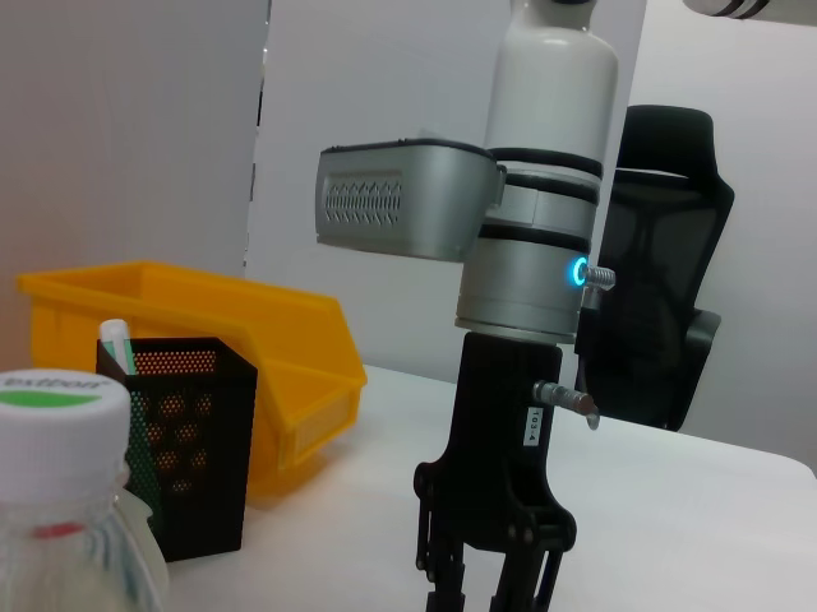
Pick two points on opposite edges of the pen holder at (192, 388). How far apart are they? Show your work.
Actual size ~ 12.8 cm
Opposite edges: (174, 338), (183, 558)
Size in the image = sqrt((183 - 174)**2 + (558 - 338)**2) = 220 px
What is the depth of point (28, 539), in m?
0.150
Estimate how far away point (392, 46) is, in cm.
84.2
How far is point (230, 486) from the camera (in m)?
0.436
